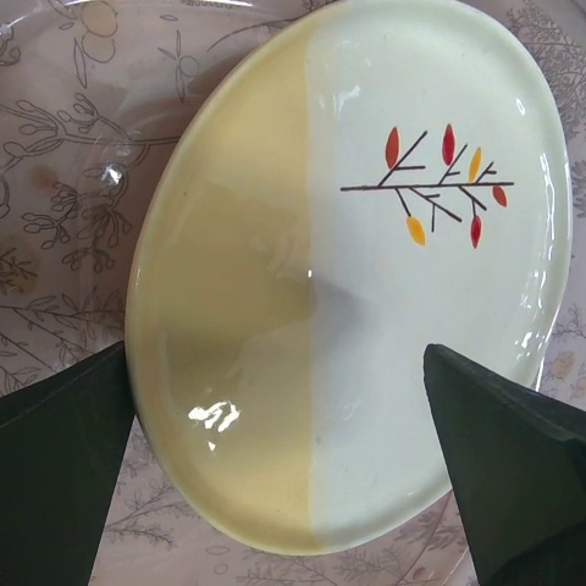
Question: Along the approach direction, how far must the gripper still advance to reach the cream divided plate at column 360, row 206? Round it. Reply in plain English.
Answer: Around 5 centimeters to go.

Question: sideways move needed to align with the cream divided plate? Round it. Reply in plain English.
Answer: 3 centimeters to the right.

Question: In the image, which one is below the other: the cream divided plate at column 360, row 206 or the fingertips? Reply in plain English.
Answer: The fingertips appear below the cream divided plate at column 360, row 206 in the image.

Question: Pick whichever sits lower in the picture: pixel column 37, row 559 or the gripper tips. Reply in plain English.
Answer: Pixel column 37, row 559 is lower in the picture.

